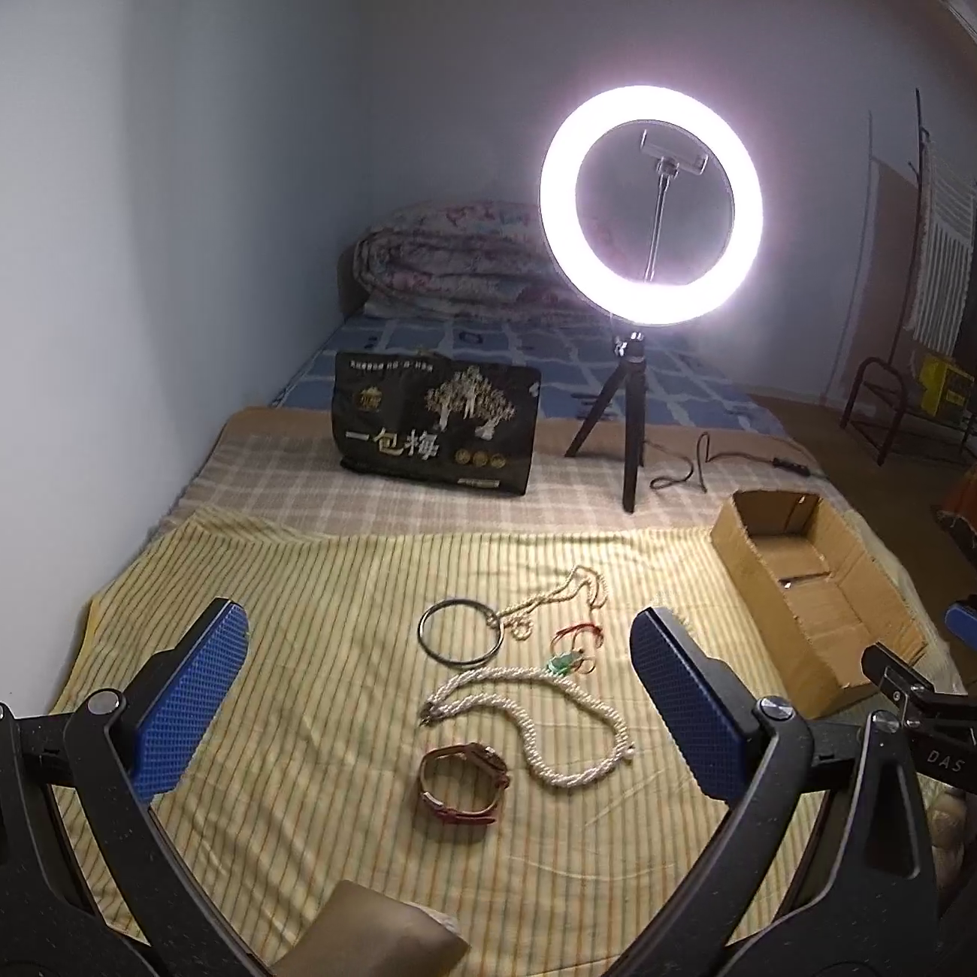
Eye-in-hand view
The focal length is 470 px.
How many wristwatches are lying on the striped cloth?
One

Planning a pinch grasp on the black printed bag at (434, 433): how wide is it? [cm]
14.7cm

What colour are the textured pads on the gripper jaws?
Blue

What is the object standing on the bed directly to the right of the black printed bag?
A ring light on a tripod

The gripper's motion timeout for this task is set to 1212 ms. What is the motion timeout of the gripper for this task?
1212 ms

